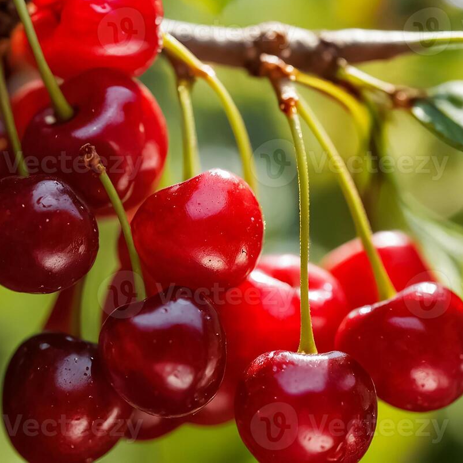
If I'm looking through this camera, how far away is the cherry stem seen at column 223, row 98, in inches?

Estimated at 6.9 in.

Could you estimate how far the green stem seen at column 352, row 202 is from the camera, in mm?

178 mm, roughly.

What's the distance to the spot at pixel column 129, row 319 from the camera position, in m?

Somewhere near 0.155 m.

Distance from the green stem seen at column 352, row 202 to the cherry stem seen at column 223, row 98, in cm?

Close to 2.6 cm.

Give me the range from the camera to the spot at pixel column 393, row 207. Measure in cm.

It's roughly 21.4 cm from the lens.

